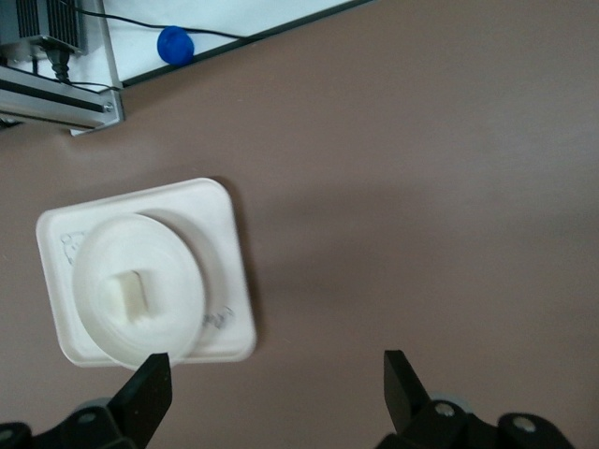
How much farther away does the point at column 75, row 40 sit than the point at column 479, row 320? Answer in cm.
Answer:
About 7 centimetres.
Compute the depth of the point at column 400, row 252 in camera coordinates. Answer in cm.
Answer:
Somewhere near 38 centimetres.
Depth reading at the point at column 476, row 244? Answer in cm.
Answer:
Approximately 36 centimetres.
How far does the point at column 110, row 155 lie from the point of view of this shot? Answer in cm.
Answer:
That's 47 centimetres.
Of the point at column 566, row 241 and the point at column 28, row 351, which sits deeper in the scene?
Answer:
My answer is the point at column 28, row 351.
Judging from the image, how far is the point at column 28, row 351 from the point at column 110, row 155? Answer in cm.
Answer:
roughly 34 centimetres
